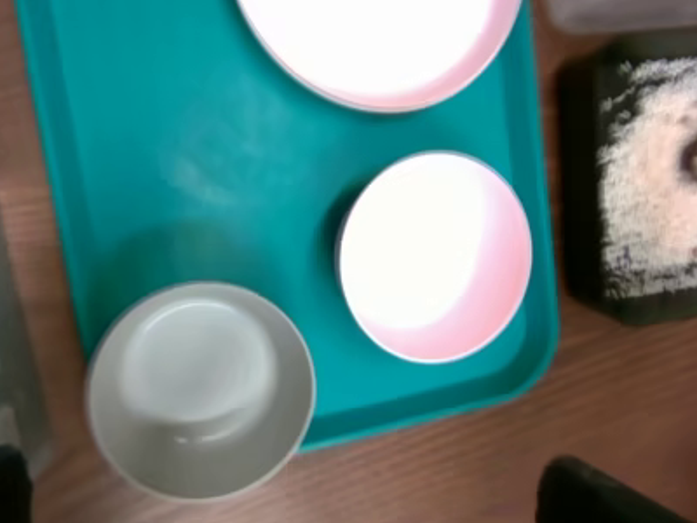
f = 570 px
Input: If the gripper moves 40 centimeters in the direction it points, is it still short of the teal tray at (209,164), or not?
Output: no
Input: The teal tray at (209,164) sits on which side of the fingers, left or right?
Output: left
